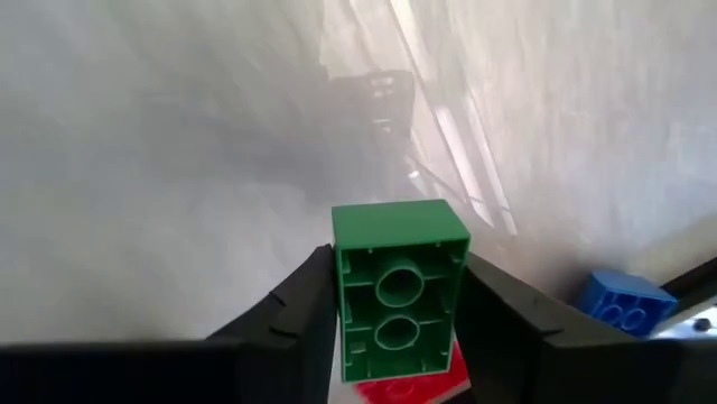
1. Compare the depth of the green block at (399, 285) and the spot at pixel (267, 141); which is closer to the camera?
the green block at (399, 285)
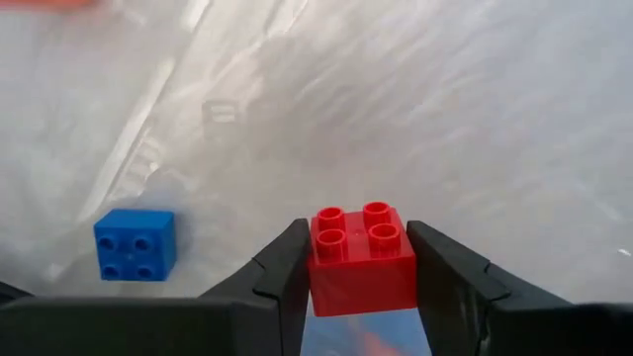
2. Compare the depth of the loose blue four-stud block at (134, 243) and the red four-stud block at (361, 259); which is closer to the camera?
the red four-stud block
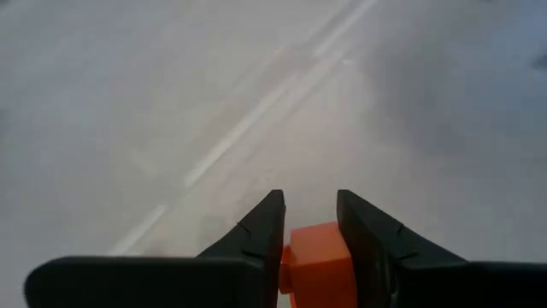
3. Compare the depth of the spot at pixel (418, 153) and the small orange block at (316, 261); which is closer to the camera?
the small orange block at (316, 261)
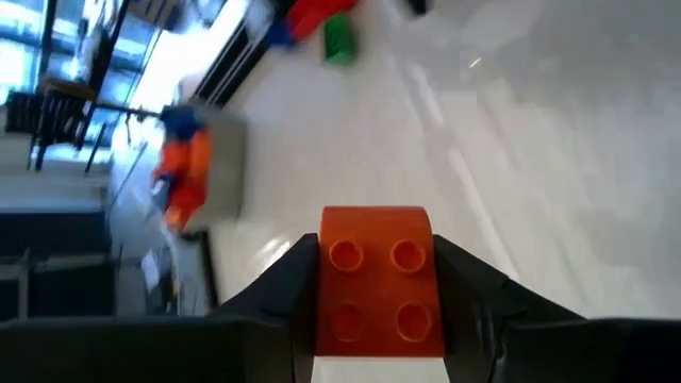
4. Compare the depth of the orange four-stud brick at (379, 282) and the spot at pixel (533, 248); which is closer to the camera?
the orange four-stud brick at (379, 282)
